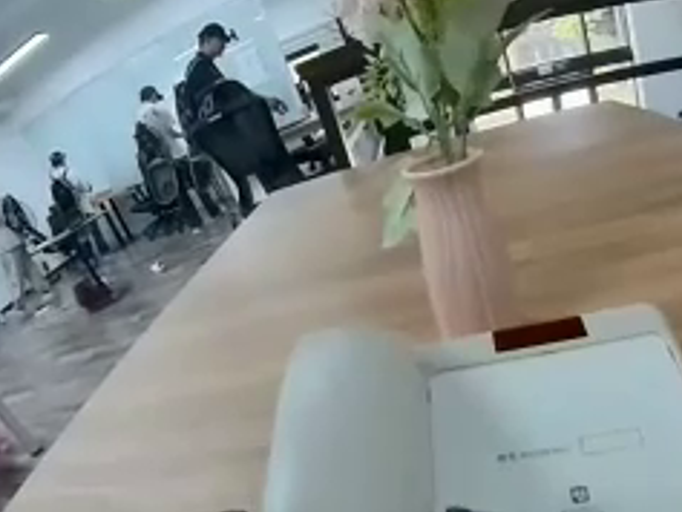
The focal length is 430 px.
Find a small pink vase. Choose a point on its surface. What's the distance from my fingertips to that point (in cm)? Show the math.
Where the fingertips would meet: pixel (318, 506), depth ≈ 10.7 cm
Small pink vase: pixel (458, 240), depth ≈ 23.6 cm
Ahead = object depth - fingertip depth = 23.6 - 10.7 = 12.9 cm
Right of the fingertips ≈ 7.0 cm
Down from the fingertips ≈ -8.8 cm
Distance = sqrt(ahead^2 + right^2 + down^2) = sqrt(12.9^2 + 7.0^2 + (-8.8)^2) = 17.1 cm
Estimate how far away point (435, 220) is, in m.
0.237
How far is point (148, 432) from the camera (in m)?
0.339
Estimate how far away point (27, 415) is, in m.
2.224
